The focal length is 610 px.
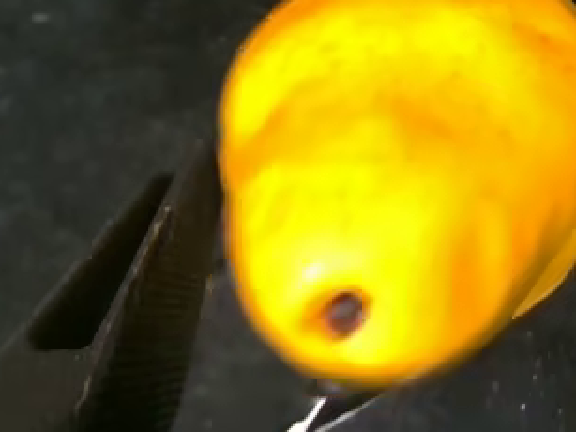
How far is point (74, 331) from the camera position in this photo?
0.09 metres

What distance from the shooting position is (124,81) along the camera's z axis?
0.14 metres

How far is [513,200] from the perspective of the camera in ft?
0.23

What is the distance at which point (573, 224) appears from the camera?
0.09 meters

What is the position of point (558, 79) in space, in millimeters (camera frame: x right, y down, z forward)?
(39, -19, 81)

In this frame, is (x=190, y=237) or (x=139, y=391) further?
(x=190, y=237)

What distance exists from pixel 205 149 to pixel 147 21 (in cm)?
3.5

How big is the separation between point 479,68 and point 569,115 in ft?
0.05

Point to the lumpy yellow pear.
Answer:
(421,160)

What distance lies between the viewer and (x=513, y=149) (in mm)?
74

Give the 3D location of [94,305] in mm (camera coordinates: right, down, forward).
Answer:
(-26, 12, 88)

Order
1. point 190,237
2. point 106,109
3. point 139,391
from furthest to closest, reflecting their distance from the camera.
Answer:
point 106,109 → point 190,237 → point 139,391

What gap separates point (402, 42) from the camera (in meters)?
0.08

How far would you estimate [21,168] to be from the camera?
0.15 m

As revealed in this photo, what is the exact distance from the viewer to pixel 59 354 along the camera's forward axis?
80 millimetres

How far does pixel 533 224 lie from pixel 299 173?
3.0cm

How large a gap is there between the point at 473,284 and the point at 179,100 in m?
0.09

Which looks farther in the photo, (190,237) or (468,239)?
(190,237)
